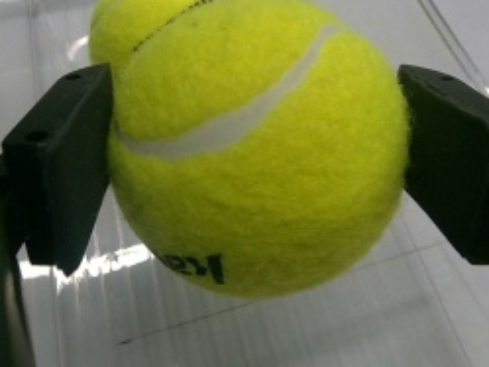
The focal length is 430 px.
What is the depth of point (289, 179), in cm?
6.5
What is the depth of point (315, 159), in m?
0.066
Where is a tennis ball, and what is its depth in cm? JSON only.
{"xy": [258, 140], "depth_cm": 6.4}
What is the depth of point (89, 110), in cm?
8.7
